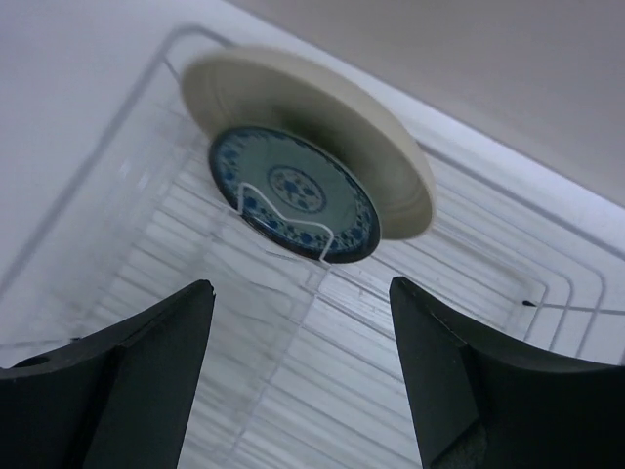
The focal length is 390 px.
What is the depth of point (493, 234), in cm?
38.3
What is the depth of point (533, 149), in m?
0.382
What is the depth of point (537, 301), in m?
0.374
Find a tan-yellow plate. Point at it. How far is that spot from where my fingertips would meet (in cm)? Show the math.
Where the fingertips would meet: pixel (300, 287), depth ≈ 14.9 cm
Tan-yellow plate: pixel (235, 87), depth ≈ 24.5 cm
Forward = object depth - fingertip depth = 24.5 - 14.9 = 9.6 cm
Right of the fingertips ≈ -4.5 cm
Down from the fingertips ≈ -11.5 cm
Total distance = √(forward² + right² + down²) = √(9.6² + (-4.5)² + (-11.5)²) = 15.6 cm
